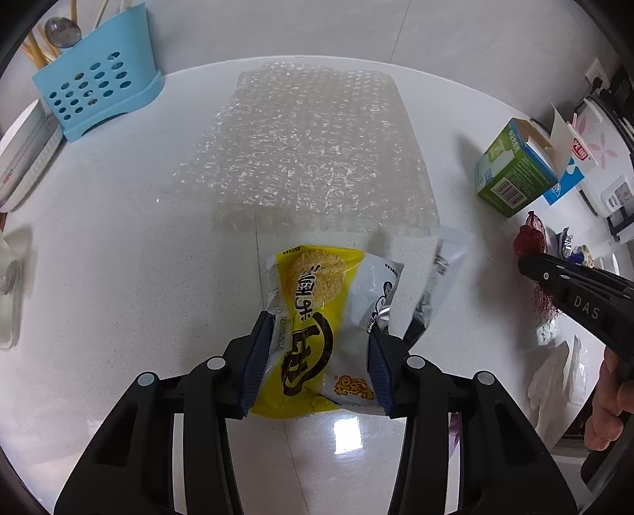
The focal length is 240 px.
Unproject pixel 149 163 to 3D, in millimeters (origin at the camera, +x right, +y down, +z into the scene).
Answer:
(-139, -82, 160)

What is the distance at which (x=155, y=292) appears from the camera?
0.127m

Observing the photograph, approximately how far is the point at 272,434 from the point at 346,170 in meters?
0.180

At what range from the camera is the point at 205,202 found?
0.496 ft

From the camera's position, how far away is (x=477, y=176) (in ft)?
0.619

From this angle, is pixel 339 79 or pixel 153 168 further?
pixel 339 79

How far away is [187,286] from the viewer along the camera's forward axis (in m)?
0.131

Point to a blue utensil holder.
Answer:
[95,91]

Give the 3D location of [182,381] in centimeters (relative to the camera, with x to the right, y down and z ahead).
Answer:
(-4.7, 4.3, 6.9)

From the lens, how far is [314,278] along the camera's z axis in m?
0.114

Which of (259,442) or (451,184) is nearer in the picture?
(259,442)

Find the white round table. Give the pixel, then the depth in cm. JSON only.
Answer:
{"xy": [119, 258], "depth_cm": 13.0}

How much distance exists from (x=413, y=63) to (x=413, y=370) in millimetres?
410

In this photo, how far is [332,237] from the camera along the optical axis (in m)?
0.152

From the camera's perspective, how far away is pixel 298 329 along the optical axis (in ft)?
0.343

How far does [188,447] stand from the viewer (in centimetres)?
4.0

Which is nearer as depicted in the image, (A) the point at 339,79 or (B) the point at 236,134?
(B) the point at 236,134

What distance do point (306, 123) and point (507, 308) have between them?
0.230 metres

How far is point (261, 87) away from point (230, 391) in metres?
0.265
